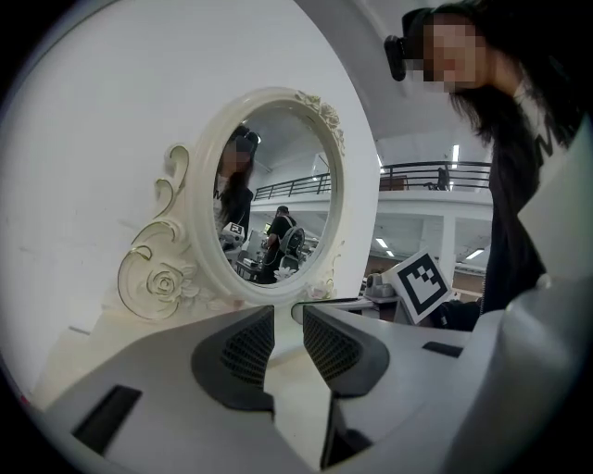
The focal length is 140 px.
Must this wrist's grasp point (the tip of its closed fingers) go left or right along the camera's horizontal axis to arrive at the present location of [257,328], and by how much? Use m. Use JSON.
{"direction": "left", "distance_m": 0.034}

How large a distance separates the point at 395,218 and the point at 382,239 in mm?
1742

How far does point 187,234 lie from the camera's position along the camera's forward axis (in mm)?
201

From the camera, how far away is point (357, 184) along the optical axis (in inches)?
25.75

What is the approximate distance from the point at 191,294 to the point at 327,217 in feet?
1.70

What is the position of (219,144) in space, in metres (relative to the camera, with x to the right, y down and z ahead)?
(-0.137, -0.168, 0.210)

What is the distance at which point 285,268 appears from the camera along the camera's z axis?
0.43m

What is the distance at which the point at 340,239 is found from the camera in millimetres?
552

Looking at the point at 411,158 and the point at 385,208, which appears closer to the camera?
the point at 385,208

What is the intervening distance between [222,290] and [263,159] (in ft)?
1.04

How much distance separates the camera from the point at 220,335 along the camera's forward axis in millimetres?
64

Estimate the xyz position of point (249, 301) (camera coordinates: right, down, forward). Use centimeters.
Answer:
(-10.2, 14.9, 29.7)

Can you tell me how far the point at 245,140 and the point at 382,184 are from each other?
3737mm

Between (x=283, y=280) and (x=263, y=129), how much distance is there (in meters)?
0.43

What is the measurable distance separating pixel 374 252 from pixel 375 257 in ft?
0.70

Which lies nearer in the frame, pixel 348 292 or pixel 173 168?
pixel 173 168

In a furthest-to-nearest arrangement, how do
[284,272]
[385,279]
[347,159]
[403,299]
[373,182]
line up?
[373,182] > [347,159] > [284,272] > [385,279] > [403,299]

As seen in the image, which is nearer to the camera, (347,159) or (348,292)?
(347,159)

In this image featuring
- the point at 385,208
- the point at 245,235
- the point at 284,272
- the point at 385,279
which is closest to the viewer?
the point at 385,279

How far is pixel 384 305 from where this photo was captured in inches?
5.07

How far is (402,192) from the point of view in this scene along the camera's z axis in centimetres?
243.5

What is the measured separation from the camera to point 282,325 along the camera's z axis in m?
0.37

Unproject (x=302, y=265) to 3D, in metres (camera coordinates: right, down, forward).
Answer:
(0.031, 0.103, 0.496)

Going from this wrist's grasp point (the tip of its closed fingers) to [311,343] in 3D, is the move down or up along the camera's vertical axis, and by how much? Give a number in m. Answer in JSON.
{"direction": "down", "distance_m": 0.031}

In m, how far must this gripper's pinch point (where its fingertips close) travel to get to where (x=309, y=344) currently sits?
0.04

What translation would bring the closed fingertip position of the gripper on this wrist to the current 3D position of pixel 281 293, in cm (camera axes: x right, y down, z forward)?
(-4.4, 10.6, 26.8)

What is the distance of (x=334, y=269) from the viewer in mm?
565
